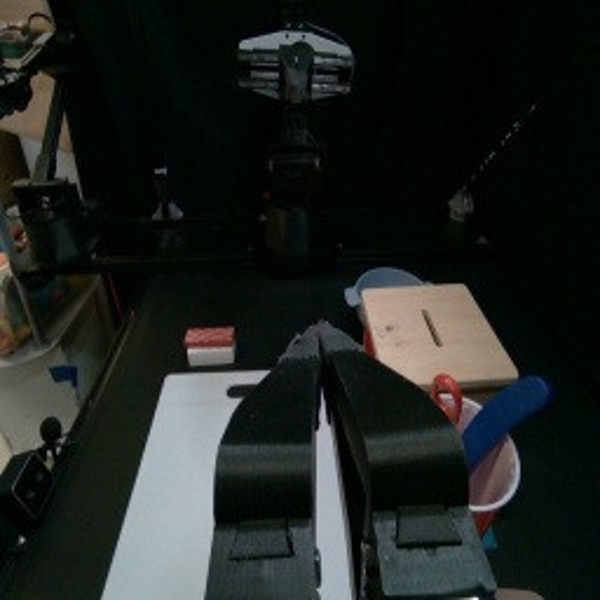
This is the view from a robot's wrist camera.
How far is the spot at (561, 444) from me, looking through this camera?
Answer:
18.4 in
Work out how far the spot at (294, 495) is from the camera's viewpoint.
Answer:
2.8 in
Say the depth of the spot at (71, 249).
Answer:
27.8 in
